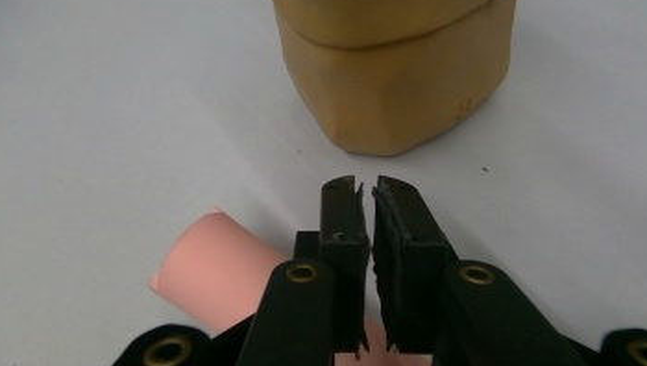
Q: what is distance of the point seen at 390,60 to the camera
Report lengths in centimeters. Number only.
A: 11.0
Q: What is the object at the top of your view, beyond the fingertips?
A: It's a tan, container-like object with faceted sides, cut off by the top of the picture.
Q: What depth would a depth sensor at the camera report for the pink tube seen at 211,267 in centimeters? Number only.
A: 11.0
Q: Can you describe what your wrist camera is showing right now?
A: My black two-fingered gripper reaches in from the bottom of the view, with its jaws nearly closed. A pink cylindrical object lies behind and below the fingers, and a tan, faceted container-like object stands beyond them. Everything rests on a plain, pale surface with a few tiny dark specks.
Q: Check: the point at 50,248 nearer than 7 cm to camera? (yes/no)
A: no
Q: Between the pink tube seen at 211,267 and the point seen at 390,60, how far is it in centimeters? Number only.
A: 7.5
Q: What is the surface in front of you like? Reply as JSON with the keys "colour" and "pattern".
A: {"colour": "pale grey-white", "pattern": "plain"}
